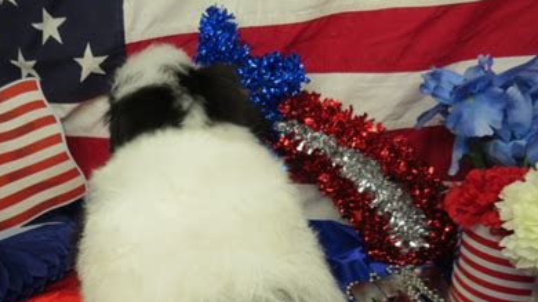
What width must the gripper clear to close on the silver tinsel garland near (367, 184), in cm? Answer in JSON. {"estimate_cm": 3.2}
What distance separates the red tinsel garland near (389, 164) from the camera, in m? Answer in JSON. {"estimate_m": 0.803}
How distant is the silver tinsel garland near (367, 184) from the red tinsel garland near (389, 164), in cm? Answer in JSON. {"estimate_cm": 3.0}
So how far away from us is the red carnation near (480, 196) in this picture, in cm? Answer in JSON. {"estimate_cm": 70.6}
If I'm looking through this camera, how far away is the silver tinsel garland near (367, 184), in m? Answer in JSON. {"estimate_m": 0.817}
